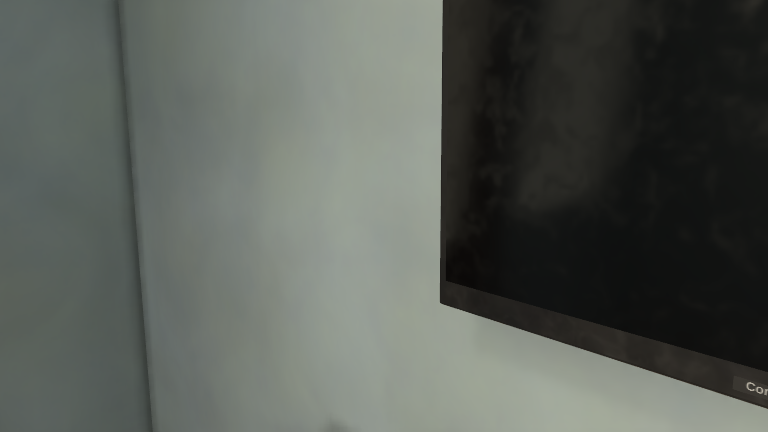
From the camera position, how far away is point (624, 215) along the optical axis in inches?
22.85

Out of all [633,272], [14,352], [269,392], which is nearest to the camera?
[633,272]

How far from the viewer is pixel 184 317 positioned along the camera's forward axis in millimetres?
1550

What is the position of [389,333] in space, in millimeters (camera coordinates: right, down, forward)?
(8, 179, 972)

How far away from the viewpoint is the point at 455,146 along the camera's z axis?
2.371 ft

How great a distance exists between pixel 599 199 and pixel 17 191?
1.41m

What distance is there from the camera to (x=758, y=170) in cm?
49.3

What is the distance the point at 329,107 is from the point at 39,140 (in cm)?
90.3

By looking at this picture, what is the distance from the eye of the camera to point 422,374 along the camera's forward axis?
3.043ft

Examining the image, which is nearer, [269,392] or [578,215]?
[578,215]

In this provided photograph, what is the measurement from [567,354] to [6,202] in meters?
1.35

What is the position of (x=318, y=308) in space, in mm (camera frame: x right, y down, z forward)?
(-114, 160, 1108)

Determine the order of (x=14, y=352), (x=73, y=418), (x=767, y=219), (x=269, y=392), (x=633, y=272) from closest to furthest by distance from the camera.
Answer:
(x=767, y=219) → (x=633, y=272) → (x=269, y=392) → (x=14, y=352) → (x=73, y=418)

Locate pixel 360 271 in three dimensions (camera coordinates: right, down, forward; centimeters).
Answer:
(-3.7, 8.7, 100.6)

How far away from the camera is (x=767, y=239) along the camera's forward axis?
0.49 meters

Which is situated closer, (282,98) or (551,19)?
(551,19)

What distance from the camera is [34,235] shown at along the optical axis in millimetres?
1551

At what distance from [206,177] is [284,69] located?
1.256ft

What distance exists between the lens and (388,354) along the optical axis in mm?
980

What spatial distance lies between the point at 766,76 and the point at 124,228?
61.53 inches

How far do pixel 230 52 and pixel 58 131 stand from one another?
2.001ft

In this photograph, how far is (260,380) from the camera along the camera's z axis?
4.266ft

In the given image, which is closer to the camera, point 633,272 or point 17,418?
point 633,272
